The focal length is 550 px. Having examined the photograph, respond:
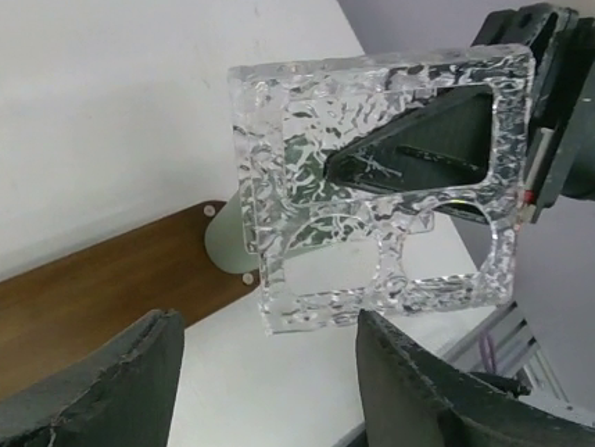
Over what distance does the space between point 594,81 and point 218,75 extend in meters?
0.462

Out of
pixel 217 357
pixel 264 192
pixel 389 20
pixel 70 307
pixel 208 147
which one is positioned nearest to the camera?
pixel 264 192

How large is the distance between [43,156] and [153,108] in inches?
5.12

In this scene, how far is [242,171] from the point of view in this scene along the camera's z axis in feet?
0.626

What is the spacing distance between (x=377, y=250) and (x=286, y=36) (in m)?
0.580

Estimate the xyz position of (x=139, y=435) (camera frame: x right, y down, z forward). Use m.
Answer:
(-0.032, 0.043, 0.105)

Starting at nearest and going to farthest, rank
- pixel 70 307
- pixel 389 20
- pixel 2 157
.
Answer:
pixel 70 307 < pixel 2 157 < pixel 389 20

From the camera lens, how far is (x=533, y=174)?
257 mm

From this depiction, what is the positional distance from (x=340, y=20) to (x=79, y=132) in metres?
0.451

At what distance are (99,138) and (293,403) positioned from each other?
0.324 metres

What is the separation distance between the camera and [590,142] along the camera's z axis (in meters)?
0.265

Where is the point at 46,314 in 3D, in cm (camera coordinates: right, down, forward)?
(-19.6, 7.1, 40.9)

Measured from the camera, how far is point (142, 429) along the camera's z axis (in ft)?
0.349

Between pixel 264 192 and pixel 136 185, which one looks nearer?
pixel 264 192

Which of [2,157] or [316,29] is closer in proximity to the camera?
[2,157]

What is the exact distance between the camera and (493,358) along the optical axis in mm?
744

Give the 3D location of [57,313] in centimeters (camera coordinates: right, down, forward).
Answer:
(-18.9, 7.0, 41.4)

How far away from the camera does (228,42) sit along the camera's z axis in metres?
0.664

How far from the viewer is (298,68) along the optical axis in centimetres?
18.5

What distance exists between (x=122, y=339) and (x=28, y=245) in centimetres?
38.2

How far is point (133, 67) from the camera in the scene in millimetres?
572

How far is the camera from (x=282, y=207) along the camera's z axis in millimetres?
195

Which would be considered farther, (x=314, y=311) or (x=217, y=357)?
(x=217, y=357)
